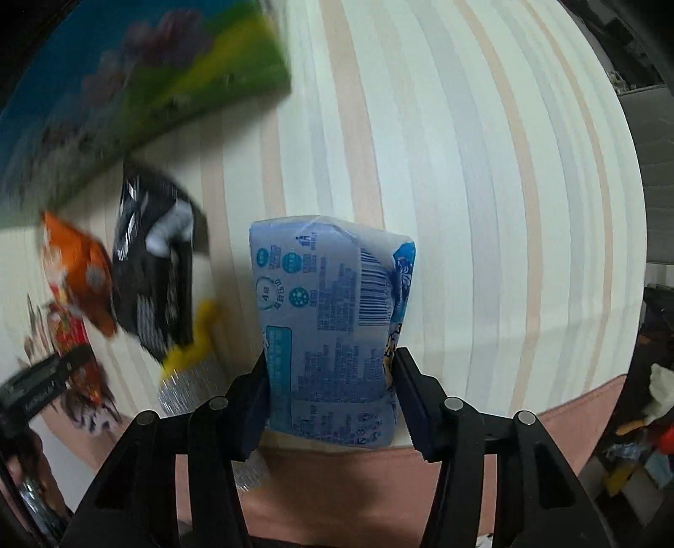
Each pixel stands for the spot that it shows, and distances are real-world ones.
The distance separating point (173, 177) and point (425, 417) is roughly 15.8 cm.
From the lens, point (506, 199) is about 10.1 cm away.
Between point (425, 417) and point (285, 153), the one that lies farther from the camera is point (285, 153).
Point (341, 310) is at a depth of 8.2 cm.
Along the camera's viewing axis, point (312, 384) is 8.8 cm out.
